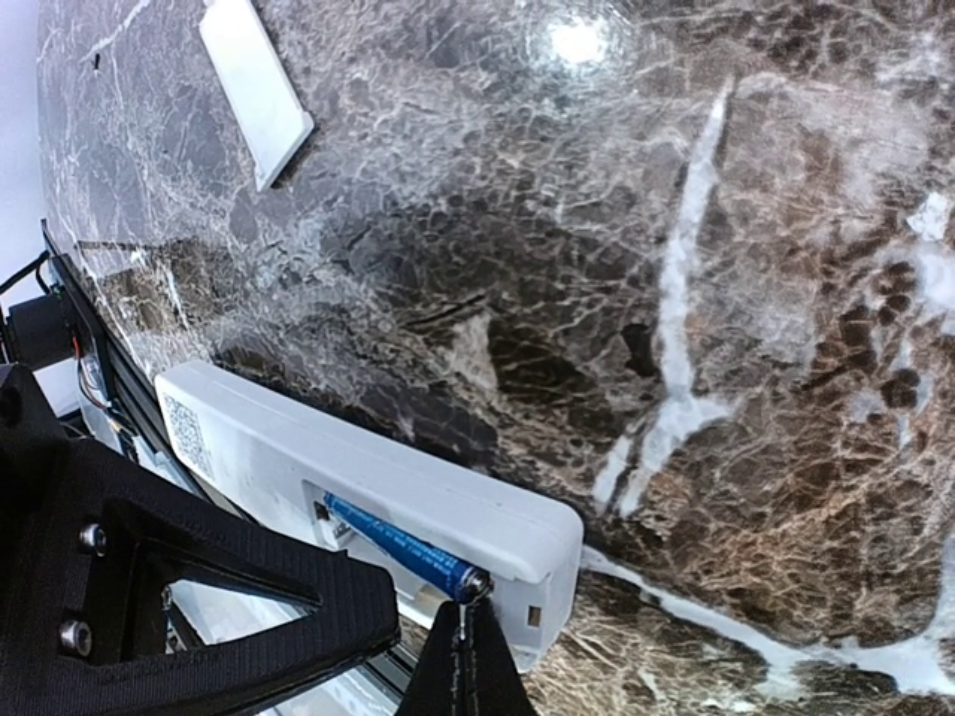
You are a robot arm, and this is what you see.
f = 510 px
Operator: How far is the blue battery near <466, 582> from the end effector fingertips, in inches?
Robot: Around 0.5 inches to the blue battery near <466, 582>.
